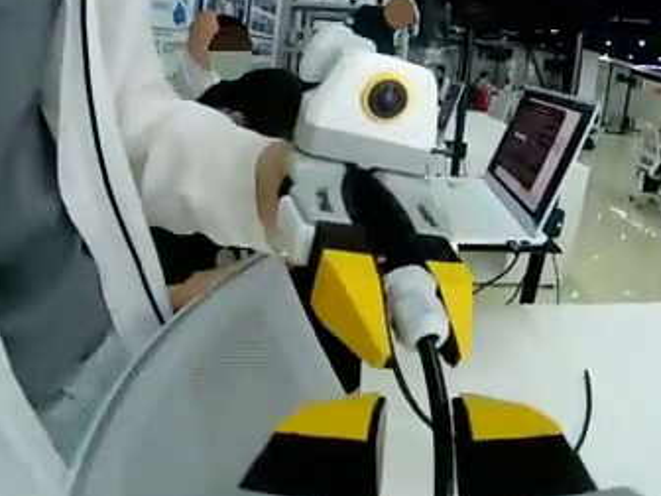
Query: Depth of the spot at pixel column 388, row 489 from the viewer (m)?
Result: ~0.388 m
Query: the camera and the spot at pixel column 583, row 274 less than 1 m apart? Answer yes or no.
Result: no
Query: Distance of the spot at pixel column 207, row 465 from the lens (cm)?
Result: ~27.1 cm
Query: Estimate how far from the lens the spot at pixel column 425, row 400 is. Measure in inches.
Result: ~20.7 in
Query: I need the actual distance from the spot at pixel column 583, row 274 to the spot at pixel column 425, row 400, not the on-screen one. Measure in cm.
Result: ~243.9 cm
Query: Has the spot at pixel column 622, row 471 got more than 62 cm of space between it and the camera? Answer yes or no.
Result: no
